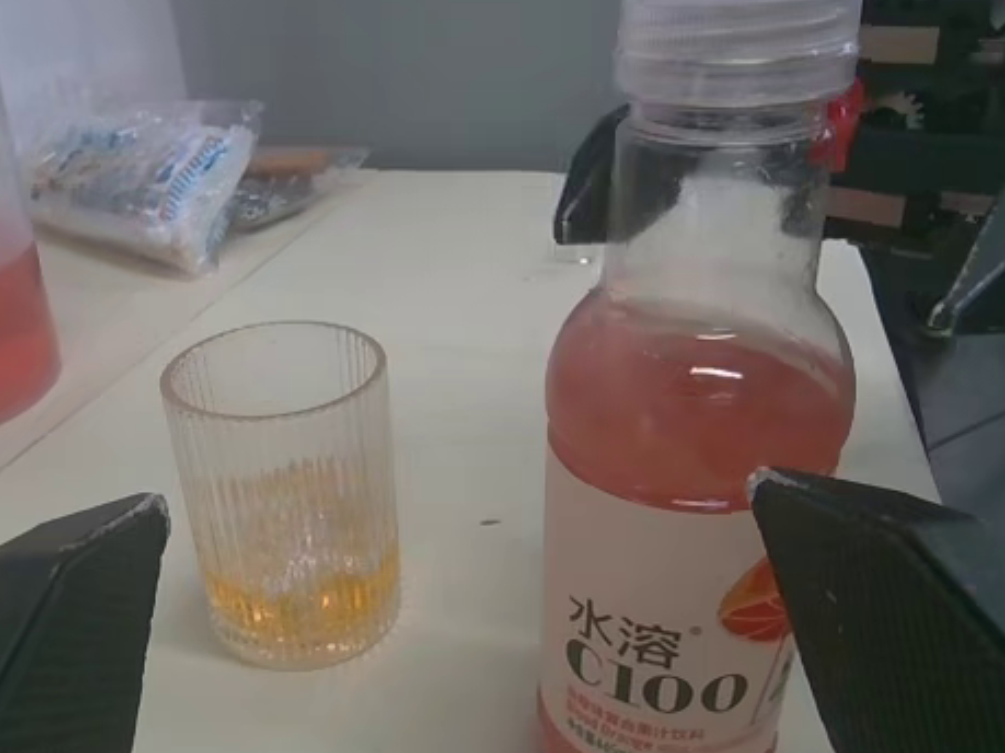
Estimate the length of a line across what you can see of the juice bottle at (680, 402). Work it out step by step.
True size ≈ 5.9 cm
Opposite edges: (547, 399), (851, 407)
Apparent size = √((851 - 547)² + (407 - 399)²) = 304 px
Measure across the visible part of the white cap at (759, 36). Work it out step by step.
True size ≈ 3.7 cm
Opposite edges: (620, 36), (857, 36)
Apparent size = 857 - 620 = 237 px
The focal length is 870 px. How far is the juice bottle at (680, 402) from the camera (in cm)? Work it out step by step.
Depth = focal length × true size / apparent size = 870 × 5.9 / 304 = 16.9 cm
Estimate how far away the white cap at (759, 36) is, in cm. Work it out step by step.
Depth = focal length × true size / apparent size = 870 × 3.7 / 237 = 13.6 cm
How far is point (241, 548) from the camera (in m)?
0.258
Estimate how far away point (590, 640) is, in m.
0.196
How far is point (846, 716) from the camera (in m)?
0.082
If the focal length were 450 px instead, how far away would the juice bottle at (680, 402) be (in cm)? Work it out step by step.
Depth = focal length × true size / apparent size = 450 × 5.9 / 304 = 8.7 cm
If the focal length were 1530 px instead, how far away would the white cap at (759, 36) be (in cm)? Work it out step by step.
Depth = focal length × true size / apparent size = 1530 × 3.7 / 237 = 23.9 cm
